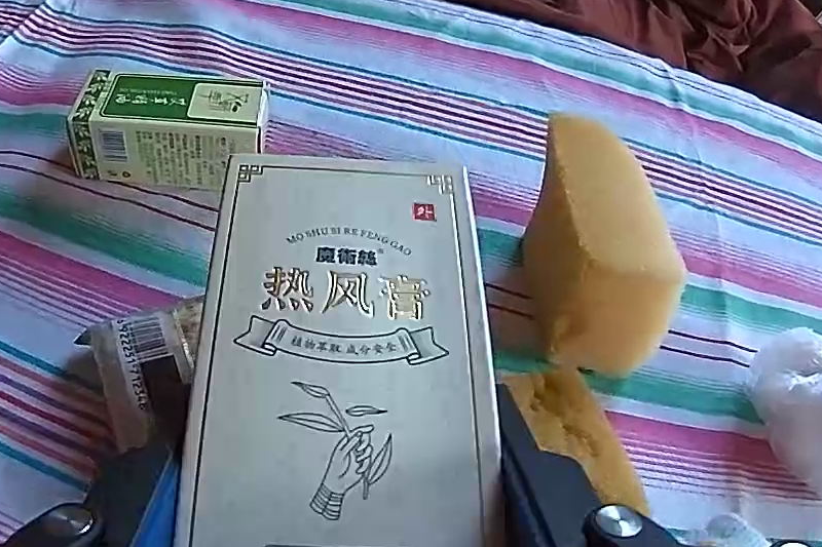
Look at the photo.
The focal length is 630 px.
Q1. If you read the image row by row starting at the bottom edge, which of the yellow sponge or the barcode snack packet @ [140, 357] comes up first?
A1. the barcode snack packet

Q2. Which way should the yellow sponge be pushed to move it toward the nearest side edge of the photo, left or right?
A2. right

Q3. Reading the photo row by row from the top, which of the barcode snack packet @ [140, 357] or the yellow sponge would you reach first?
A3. the yellow sponge

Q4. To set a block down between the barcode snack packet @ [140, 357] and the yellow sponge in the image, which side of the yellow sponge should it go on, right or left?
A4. left

